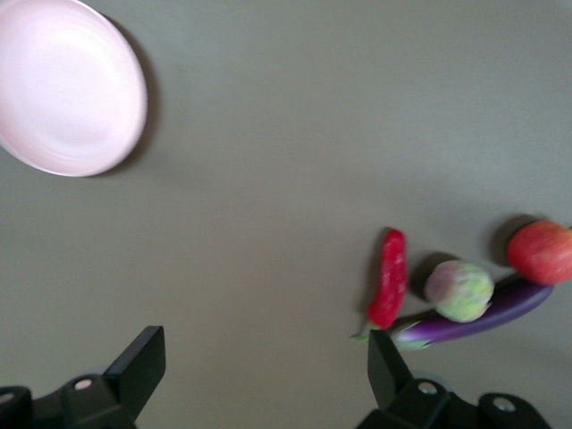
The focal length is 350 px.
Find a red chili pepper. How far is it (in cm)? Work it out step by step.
Pixel: (384, 308)
Edge pixels: (379, 277), (406, 283)
Size in pixels = √((406 - 379)² + (283 - 277)²) = 28 px
Physical size ≈ 3.6 cm
Depth = focal length × physical size / size in pixels = 350 × 3.6 / 28 = 45.0 cm
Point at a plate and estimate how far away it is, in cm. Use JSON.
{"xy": [74, 91], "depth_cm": 41.1}
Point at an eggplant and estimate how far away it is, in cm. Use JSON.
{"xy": [523, 295], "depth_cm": 45.5}
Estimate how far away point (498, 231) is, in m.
0.460
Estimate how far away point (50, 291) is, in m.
0.498
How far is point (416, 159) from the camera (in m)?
0.434
